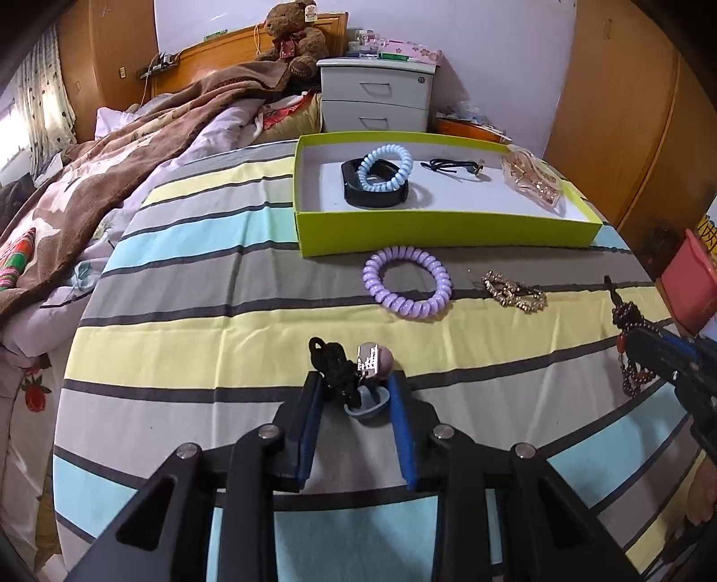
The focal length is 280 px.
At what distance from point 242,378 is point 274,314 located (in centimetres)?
4.1

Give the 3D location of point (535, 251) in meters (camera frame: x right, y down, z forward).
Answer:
(0.149, -0.047, 0.189)

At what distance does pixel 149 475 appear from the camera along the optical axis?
9.1 centimetres

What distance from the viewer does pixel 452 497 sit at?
52mm

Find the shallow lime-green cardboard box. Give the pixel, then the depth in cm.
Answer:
(447, 233), 17.0 cm

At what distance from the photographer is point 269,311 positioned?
0.493 ft

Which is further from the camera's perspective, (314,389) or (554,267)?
(554,267)

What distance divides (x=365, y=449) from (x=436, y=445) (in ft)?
0.153

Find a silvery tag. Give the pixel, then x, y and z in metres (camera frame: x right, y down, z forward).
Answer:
(376, 358), at (0.010, 0.022, 0.121)

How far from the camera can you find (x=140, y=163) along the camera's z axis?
0.457 metres

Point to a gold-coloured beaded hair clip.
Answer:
[512, 291]

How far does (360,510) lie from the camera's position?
94 mm

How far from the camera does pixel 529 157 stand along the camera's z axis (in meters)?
0.231

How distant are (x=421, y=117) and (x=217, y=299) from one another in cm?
94.9

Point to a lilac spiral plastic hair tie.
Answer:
[407, 281]

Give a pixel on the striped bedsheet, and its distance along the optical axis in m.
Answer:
(188, 340), 0.138 m

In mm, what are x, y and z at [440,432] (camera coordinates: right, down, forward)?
(27, 39, 77)

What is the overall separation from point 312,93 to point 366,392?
111.5 cm

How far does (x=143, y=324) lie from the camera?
5.61 inches

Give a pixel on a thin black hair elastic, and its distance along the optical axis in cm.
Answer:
(448, 164), 24.6 cm

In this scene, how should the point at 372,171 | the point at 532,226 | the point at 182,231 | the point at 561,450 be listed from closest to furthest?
the point at 561,450, the point at 532,226, the point at 182,231, the point at 372,171

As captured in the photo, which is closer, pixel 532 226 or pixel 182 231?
pixel 532 226

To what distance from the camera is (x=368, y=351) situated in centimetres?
12.4
